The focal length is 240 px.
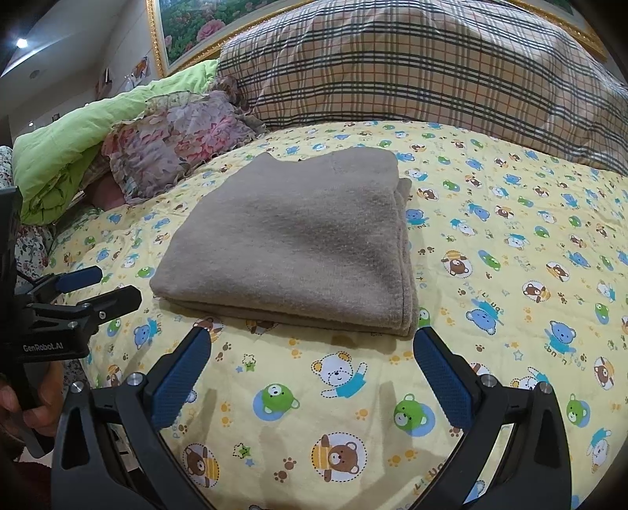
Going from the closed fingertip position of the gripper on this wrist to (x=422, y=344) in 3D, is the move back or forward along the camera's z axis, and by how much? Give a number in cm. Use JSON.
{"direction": "back", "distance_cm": 3.1}

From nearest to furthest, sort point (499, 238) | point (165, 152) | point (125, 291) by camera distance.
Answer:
point (125, 291)
point (499, 238)
point (165, 152)

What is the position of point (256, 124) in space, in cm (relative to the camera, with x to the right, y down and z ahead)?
(-15.9, -38.6, 61.0)

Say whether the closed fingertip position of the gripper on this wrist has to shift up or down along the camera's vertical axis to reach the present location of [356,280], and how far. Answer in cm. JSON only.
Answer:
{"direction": "up", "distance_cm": 2.3}

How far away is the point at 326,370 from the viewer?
142mm

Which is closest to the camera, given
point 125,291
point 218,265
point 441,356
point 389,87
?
point 441,356

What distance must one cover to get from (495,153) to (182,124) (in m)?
0.710

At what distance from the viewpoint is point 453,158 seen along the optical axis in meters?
0.333

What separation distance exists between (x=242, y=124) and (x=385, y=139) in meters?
0.423

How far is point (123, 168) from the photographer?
43.1 cm

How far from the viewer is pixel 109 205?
1.460 feet

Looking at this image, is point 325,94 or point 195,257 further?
point 325,94

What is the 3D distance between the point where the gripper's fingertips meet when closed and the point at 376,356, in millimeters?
52

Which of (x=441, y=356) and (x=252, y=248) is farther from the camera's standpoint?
(x=252, y=248)

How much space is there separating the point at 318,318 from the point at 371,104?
1.662 ft

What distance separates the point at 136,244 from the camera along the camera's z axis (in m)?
0.307

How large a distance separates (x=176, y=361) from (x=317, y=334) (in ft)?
0.344

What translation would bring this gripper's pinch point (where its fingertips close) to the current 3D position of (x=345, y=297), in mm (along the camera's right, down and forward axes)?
(19, -12, 18)

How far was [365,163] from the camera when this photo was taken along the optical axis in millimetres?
269

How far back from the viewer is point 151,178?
0.467 meters

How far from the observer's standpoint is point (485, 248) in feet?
0.681

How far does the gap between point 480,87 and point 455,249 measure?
40.8 cm

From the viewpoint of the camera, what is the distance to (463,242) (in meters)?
0.215

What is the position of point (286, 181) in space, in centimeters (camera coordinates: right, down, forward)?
(-2.5, -7.5, 22.6)

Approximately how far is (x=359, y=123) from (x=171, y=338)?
53.0cm

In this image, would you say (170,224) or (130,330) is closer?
(130,330)

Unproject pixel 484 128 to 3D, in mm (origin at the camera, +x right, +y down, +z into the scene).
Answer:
(367, -278, 362)
